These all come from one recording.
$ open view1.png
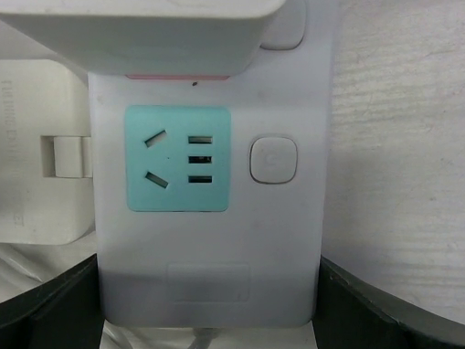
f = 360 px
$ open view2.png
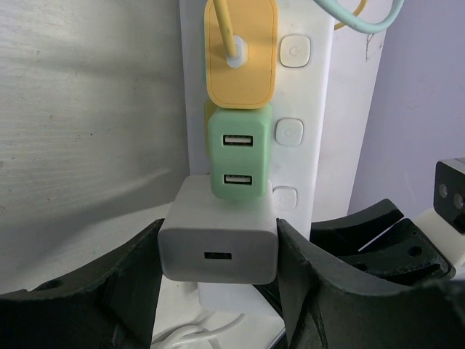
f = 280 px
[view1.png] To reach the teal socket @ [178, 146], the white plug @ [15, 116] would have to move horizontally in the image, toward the right.
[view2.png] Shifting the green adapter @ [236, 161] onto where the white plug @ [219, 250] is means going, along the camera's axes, 0.007 m left, 0.038 m down and 0.000 m forward.
